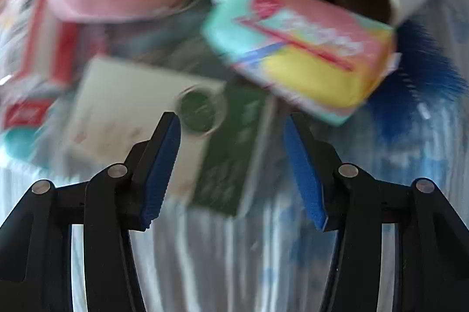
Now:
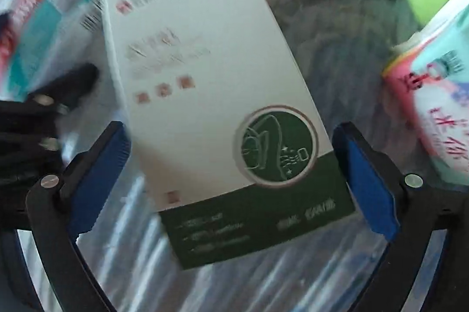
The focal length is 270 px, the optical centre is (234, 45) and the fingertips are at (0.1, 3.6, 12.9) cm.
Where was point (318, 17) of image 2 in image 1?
[181, 56]
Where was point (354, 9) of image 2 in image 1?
[203, 37]
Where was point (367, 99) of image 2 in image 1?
[234, 83]
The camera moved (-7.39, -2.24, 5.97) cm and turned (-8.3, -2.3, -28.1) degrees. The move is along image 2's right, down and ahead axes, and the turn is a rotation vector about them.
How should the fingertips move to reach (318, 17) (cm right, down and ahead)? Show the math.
In image 1: (181, 56)
Lens distortion: small
With the camera's turn undone = (181, 56) rotated by (8.3, 2.3, 28.1) degrees = (202, -5)
Parallax in x = 202 - 318 = -116 px
Pixels from centre = 202 - 234 = -32 px
Depth = (focal length * move right - pixels from centre * move ahead) / parallax = (270 * (-7.39) - (-32) * 5.97) / (-116) = (-1995.3 - (-191.04)) / (-116) = -1804.26 / (-116) = 15.6 cm
Right of the camera ~ 5.0 cm
Down from the camera ~ -1.7 cm
From the fingertips = (right, down, depth) - fingertips = (5.0, -1.7, 15.6) - (0.1, 3.6, 12.9) = (4.9, -5.3, 2.7) cm
Between the fingers? no
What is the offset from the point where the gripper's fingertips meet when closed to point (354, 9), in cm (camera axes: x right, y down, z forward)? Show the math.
In image 1: (203, 37)
Lens distortion: too large to triangulate
Depth by eye ~ 14.7 cm
Right of the camera ~ 7.1 cm
Down from the camera ~ -2.2 cm
From the fingertips = (right, down, depth) - fingertips = (7.1, -2.2, 14.7) - (0.1, 3.6, 12.9) = (7.0, -5.8, 1.8) cm
Between the fingers? no
